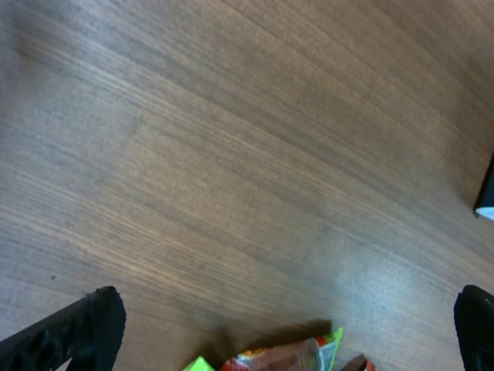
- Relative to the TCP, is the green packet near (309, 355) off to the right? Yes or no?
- yes
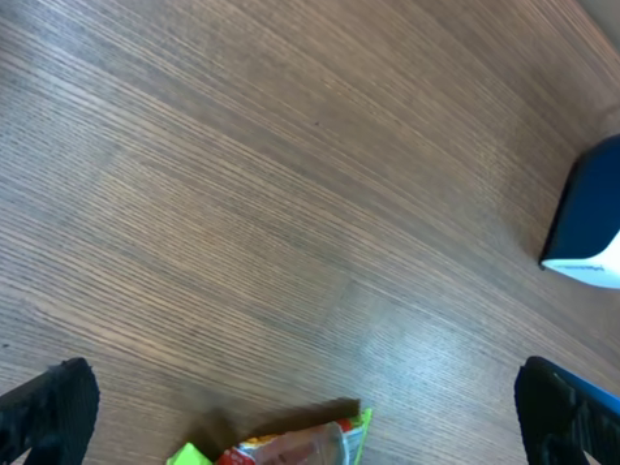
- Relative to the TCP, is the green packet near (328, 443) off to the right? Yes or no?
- yes
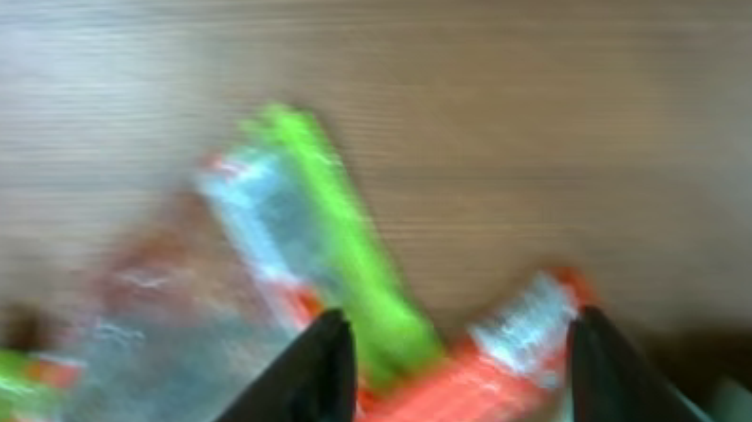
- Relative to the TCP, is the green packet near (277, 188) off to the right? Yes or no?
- no
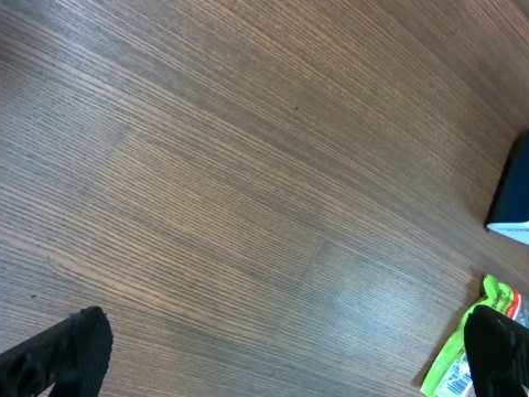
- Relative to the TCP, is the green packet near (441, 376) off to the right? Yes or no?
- yes
